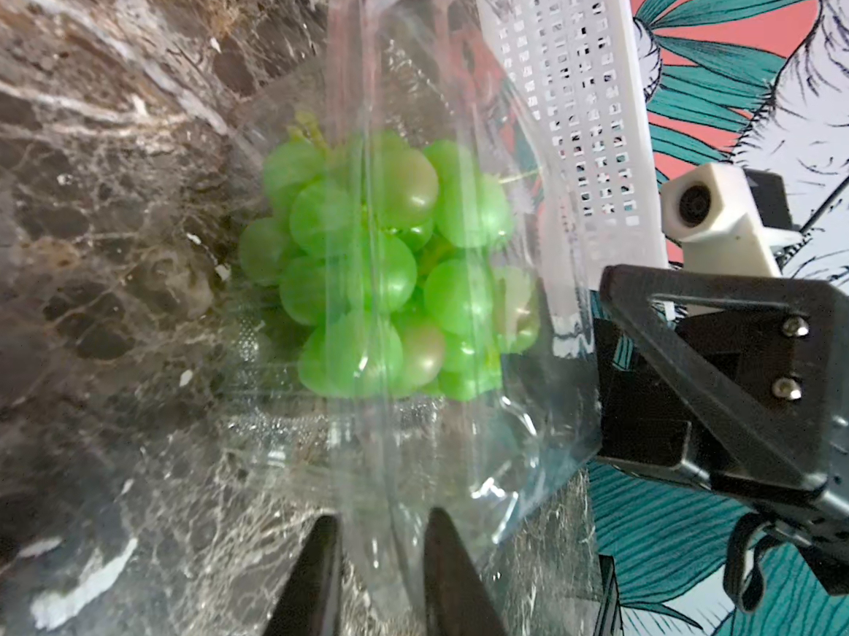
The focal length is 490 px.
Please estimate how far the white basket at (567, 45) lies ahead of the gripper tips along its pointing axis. About 30.8 centimeters, forward only.
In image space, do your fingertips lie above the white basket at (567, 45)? No.
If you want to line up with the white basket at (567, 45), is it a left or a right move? I'd say right.
